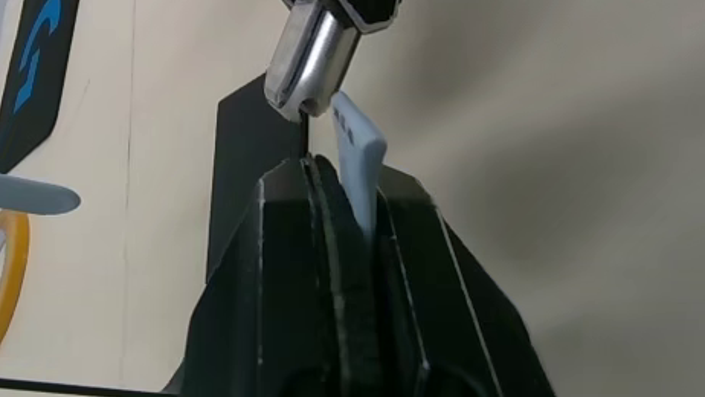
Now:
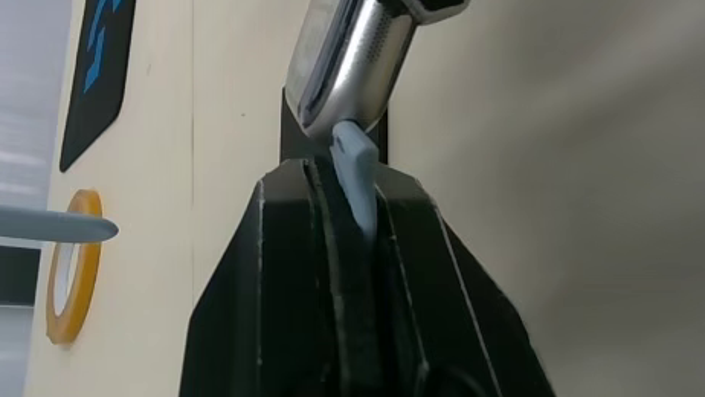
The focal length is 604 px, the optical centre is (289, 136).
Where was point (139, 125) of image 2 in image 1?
[75, 143]
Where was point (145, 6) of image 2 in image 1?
[85, 31]
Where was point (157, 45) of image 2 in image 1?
[98, 67]
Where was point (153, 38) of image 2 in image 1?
[93, 61]
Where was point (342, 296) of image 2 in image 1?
on the gripper
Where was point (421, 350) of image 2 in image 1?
on the gripper
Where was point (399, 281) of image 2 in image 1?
on the gripper
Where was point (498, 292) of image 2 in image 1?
on the gripper
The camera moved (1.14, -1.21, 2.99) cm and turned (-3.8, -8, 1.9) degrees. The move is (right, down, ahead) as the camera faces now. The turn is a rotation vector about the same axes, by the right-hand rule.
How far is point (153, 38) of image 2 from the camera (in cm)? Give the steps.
Same point in image 1: (93, 61)
Lens distortion: small
Without the rotation = (93, 61) rotated by (3.8, 8, -1.9) degrees = (178, 28)
Parallax in x = 178 - 153 = 25 px
Pixels from centre = 178 - 289 = -111 px
Depth = (focal length * move right - pixels from centre * move ahead) / parallax = (604 * 1.14 - (-111) * 2.99) / 25 = (688.56 - (-331.89)) / 25 = 1020.45 / 25 = 40.8 cm
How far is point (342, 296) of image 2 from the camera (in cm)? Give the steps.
Same point in image 1: it moves with the camera, so can't triangulate
Depth ~ 6.3 cm
